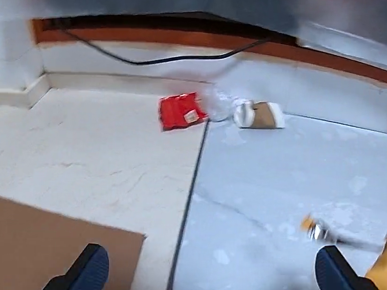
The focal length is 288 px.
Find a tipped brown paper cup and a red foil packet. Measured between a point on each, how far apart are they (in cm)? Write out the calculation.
Tipped brown paper cup: pixel (261, 114), depth: about 53.4 cm
Red foil packet: pixel (181, 110), depth: about 53.5 cm
Difference across the image: about 15.1 cm
Depth difference = 53.5 - 53.4 = 0.1 cm
Straight-line distance = sqrt(difference across the image^2 + depth difference^2) = sqrt(15.1^2 + 0.1^2) = 15.1 cm
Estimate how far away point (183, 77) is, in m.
0.561
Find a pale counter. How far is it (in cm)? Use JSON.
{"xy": [314, 179], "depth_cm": 46.6}
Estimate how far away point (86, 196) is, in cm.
40.7
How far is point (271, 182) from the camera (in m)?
0.457
